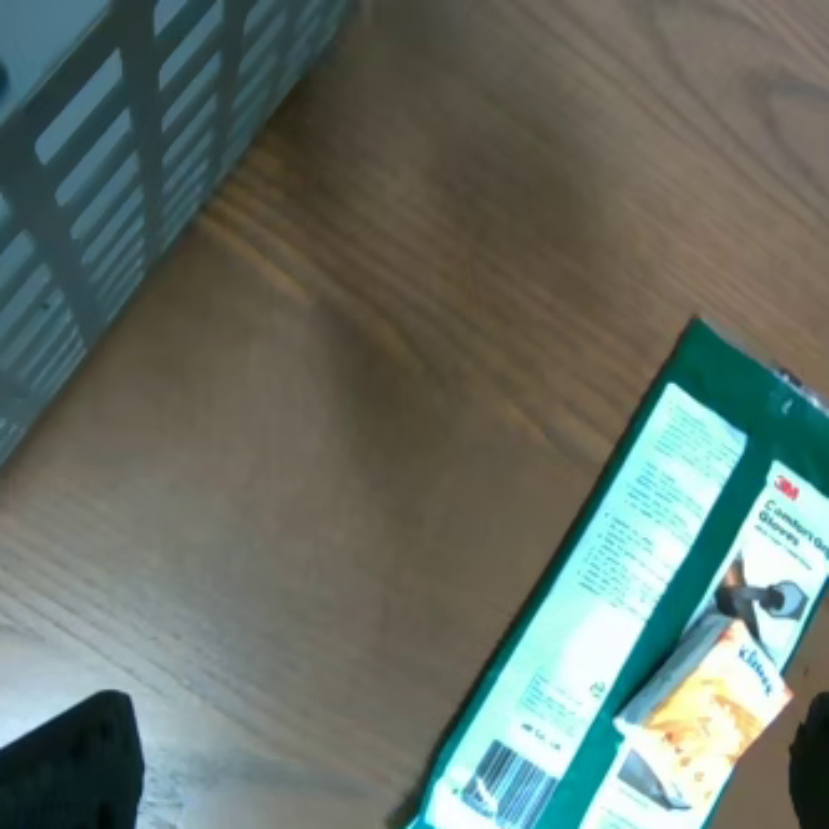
Question: Compared with the barcode, is the green packet on the right or the left in the picture?
Answer: right

Question: Would the fingertips overshoot the level of the barcode were the gripper moved 0.081 m forward along its axis?
Answer: no

Question: Which is it in the photo: is the green packet up or down from the barcode?
Answer: up

Question: Would a 0.2 m forward shift leave the gripper's fingertips short of the green packet?
Answer: yes

